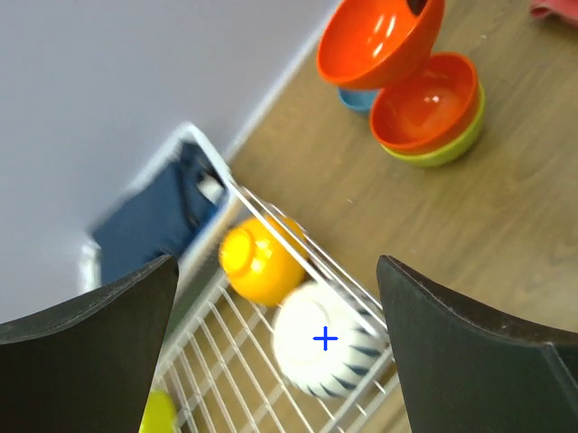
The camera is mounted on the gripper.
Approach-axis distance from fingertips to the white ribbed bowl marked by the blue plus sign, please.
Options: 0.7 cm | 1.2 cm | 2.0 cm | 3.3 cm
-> 3.3 cm
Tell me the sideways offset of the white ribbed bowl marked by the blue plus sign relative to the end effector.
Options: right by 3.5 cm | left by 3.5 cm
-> right by 3.5 cm
